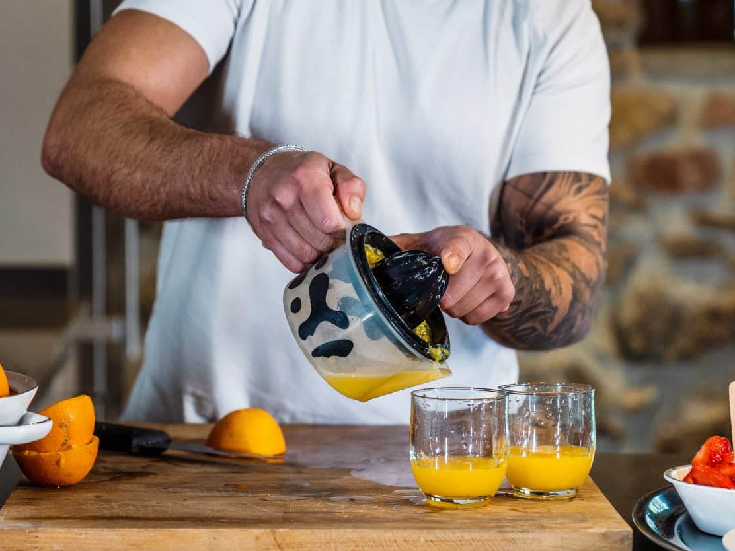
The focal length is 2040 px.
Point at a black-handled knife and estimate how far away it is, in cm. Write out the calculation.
Pixel: (160, 442)
Edge pixels: (96, 433), (282, 460)
Size in the image = sqrt((282 - 96)^2 + (460 - 433)^2) = 188 px
Real size ≈ 17.2 cm
Distance = focal length * real size / size in the image = 2040 * 17.2 / 188 = 186.6 cm
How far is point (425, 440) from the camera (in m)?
1.667
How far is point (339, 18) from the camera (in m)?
2.225
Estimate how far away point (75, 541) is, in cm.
159.8
